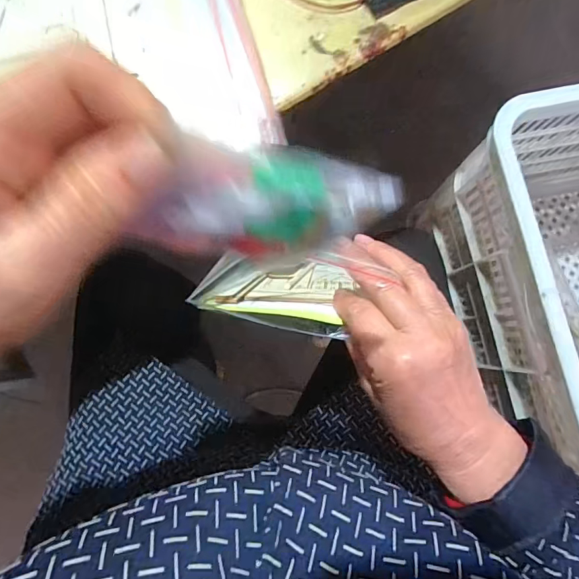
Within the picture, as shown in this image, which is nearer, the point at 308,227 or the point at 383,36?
the point at 308,227

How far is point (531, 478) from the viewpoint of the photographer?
249 mm

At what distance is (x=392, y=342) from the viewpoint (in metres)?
0.247

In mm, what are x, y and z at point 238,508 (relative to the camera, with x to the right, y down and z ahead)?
(-22, 93, 191)

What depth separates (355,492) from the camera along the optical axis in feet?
0.665

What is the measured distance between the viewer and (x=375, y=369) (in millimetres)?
251

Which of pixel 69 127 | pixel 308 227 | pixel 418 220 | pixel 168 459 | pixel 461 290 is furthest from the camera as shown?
pixel 418 220

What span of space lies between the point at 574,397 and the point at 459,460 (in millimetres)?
198

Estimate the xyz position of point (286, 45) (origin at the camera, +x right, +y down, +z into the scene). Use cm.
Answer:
(-0.2, -18.9, 32.4)

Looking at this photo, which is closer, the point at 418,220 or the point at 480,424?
the point at 480,424

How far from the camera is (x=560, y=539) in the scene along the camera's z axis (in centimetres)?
24.2

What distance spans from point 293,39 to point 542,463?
0.335m

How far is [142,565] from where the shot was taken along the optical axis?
0.529ft

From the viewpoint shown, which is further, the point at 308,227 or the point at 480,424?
the point at 480,424

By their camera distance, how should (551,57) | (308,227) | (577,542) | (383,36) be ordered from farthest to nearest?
(551,57)
(383,36)
(577,542)
(308,227)

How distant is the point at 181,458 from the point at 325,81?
0.369 meters

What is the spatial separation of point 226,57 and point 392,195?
198 mm

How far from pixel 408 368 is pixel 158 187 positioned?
167mm

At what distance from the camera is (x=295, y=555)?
0.177 meters

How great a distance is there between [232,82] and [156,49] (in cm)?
5.5

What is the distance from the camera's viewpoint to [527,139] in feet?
1.630

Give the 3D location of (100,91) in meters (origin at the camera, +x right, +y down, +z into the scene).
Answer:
(-0.054, -0.057, 0.121)

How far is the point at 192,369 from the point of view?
530 mm
